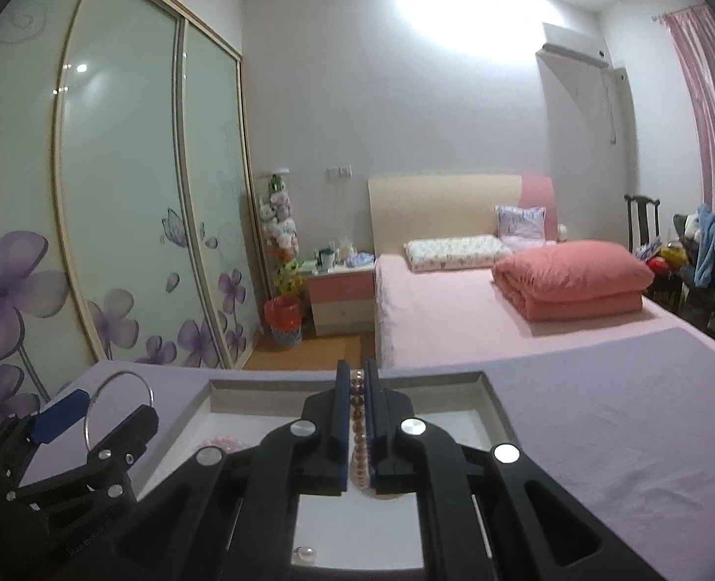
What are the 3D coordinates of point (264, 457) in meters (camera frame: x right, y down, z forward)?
(-0.023, 0.041, 0.065)

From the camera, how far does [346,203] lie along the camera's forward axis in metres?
2.126

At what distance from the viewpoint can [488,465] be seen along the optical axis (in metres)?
0.064

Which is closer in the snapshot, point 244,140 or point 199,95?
point 199,95

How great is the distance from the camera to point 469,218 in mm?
2025

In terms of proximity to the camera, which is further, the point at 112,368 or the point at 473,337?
the point at 473,337

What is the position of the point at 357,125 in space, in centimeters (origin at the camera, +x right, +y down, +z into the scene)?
(0.1, -118.1, 194.8)

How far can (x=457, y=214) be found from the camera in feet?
6.651

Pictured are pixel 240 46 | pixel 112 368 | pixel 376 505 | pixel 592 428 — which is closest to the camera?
pixel 376 505

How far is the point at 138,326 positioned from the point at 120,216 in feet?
1.435

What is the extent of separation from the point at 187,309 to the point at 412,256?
1.311 metres

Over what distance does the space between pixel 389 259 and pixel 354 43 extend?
171.8cm

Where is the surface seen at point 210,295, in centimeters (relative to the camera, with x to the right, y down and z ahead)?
(-79.2, 2.4, 149.5)

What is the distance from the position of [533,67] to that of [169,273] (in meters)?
2.939

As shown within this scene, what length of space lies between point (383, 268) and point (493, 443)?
1.682 meters

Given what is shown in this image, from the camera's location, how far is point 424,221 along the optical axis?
206.1cm

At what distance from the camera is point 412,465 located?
0.224 ft

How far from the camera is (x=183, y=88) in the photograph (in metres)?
1.112

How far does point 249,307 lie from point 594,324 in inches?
78.98

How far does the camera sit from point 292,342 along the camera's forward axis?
1.998m

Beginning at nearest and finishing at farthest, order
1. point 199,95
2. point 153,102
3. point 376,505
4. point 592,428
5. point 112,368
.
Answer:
point 376,505 < point 592,428 < point 112,368 < point 153,102 < point 199,95

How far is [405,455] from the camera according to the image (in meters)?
0.072

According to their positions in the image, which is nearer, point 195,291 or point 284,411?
point 284,411
